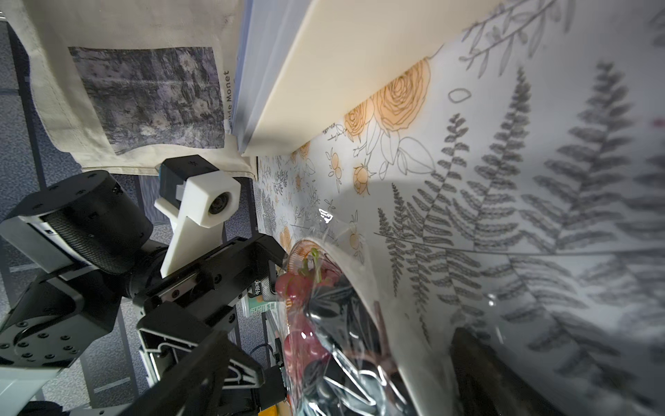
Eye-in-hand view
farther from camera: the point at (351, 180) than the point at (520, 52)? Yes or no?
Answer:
yes
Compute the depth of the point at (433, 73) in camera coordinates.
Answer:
About 9.6cm from the camera.
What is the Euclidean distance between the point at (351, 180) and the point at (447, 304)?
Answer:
~9.2cm
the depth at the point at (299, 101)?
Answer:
Depth: 12.8cm.
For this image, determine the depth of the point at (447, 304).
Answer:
It's 10.3cm away.
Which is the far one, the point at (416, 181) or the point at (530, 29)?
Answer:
Farther: the point at (416, 181)
